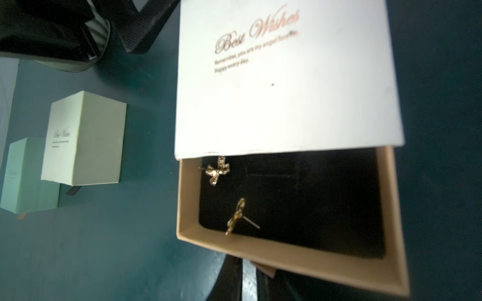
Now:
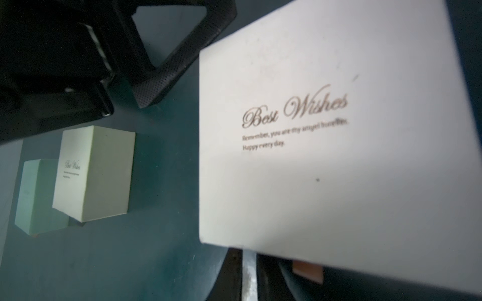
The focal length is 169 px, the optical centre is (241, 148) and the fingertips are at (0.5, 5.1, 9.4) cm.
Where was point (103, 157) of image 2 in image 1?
[93, 123]
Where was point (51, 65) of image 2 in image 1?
out of view
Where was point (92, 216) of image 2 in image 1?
[83, 181]
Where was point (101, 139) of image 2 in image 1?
[91, 105]
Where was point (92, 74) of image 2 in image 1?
[76, 9]
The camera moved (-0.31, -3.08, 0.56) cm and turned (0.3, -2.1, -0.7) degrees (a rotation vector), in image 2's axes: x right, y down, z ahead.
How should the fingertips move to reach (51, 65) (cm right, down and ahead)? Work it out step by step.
In image 1: out of view, so can't triangulate
Depth by eye ≈ 7.6 cm
Right of the camera ≈ -8.6 cm
Down from the camera ≈ -3.5 cm
From the fingertips = (right, down, depth) - fingertips = (-8.6, -3.5, 7.6) - (0.5, 5.1, 9.4) = (-9.1, -8.6, -1.8) cm
Is that point where the fingertips would close? no
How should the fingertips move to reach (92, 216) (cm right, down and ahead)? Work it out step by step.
In image 1: (83, 181)
Lens distortion: small
Corrected for the turn = (83, 181) rotated by (-0.3, 2.1, 0.7) degrees = (94, 179)
Disparity in y = 179 - 216 = -37 px
Pixels from centre = 179 - 148 = 31 px
Depth = (focal length × move down - pixels from centre × move ahead) / disparity = (169 × (-3.08) - 31 × 0.56) / (-37) = (-520.52 - 17.36) / (-37) = -537.88 / (-37) = 14.5 cm
Right of the camera ≈ -12.9 cm
Down from the camera ≈ 5.4 cm
From the fingertips = (right, down, depth) - fingertips = (-12.9, 5.4, 14.5) - (0.5, 5.1, 9.4) = (-13.4, 0.3, 5.1) cm
Is that point where the fingertips would close? no
